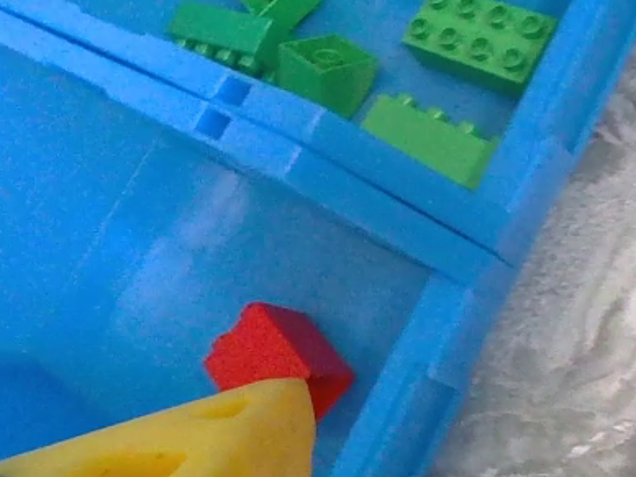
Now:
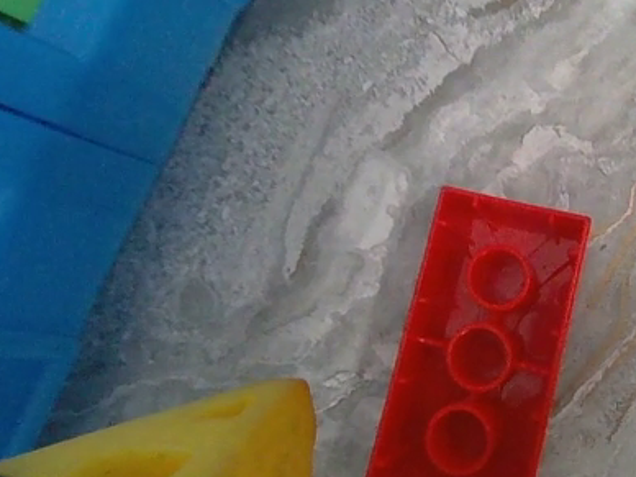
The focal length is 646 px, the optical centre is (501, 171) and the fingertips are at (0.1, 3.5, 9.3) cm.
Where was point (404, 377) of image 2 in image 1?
out of view
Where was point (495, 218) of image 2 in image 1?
out of view
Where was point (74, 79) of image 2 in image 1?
[507, 226]
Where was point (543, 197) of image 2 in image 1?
out of view
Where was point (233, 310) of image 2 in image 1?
[549, 370]
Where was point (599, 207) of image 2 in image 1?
out of view
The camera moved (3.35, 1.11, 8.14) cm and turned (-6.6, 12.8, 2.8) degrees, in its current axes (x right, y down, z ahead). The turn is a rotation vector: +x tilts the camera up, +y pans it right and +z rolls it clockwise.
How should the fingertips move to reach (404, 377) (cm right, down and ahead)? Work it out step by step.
Match in image 1: out of view, so can't triangulate
Depth by eye ≈ 12.7 cm
Right of the camera = (x - centre x) × depth / focal length = (404 - 501) × 12.7 / 646 = -1.9 cm
Down from the camera = (y - centre y) × depth / focal length = (377 - 171) × 12.7 / 646 = 4.0 cm
From the fingertips = (right, down, depth) - fingertips = (-1.9, 4.0, 12.7) - (0.1, 3.5, 9.3) = (-2.0, 0.5, 3.4) cm
Is that point where the fingertips would close? no
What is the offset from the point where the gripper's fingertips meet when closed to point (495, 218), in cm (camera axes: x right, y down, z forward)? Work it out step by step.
Match in image 1: out of view, so can't triangulate
Depth by eye ≈ 13.6 cm
Right of the camera = (x - centre x) × depth / focal length = (495 - 501) × 13.6 / 646 = -0.1 cm
Down from the camera = (y - centre y) × depth / focal length = (218 - 171) × 13.6 / 646 = 1.0 cm
From the fingertips = (right, down, depth) - fingertips = (-0.1, 1.0, 13.6) - (0.1, 3.5, 9.3) = (-0.2, -2.5, 4.3) cm
Is that point where the fingertips would close? no
